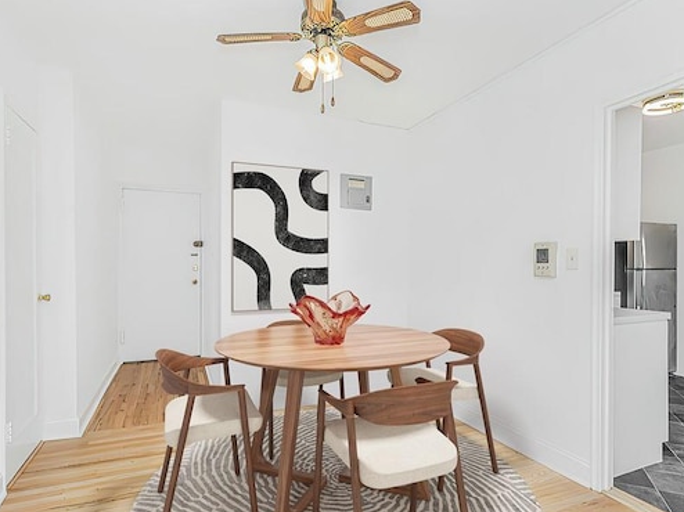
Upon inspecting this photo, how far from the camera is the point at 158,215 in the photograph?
4840 mm

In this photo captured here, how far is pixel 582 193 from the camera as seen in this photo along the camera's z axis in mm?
2300

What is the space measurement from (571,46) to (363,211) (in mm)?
1960

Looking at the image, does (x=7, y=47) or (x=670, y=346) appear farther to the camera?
(x=670, y=346)

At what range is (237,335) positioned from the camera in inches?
93.0

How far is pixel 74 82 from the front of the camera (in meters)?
2.95

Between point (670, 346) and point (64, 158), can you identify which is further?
point (670, 346)

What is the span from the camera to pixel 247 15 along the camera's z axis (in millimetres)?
2186

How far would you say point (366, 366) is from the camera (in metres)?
1.64

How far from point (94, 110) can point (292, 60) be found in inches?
74.5

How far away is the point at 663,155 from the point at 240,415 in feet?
16.9

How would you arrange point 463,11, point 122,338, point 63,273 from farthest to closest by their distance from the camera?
point 122,338
point 63,273
point 463,11

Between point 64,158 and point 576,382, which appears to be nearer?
point 576,382

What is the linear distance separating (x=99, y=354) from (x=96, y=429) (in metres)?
0.84

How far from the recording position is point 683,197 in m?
4.41

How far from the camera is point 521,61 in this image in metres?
2.63

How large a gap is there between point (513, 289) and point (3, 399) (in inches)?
116

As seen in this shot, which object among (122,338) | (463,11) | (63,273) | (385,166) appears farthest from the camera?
(122,338)

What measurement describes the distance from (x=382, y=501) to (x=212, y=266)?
245 cm

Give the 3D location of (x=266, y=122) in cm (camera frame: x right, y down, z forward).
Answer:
(-61, -108, 341)

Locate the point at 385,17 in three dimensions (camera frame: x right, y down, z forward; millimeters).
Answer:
(178, -966, 1706)

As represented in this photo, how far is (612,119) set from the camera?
2198mm

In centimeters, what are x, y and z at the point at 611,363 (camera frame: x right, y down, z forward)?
(142, 56, 218)
